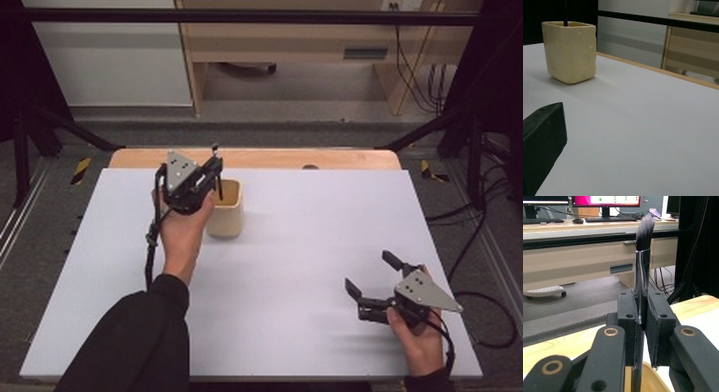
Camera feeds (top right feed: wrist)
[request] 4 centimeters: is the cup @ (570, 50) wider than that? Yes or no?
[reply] yes
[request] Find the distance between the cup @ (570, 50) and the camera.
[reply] 12.5 inches
